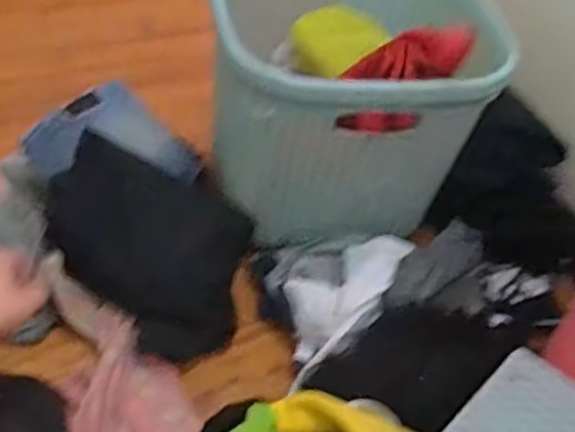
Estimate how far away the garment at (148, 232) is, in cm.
101.0
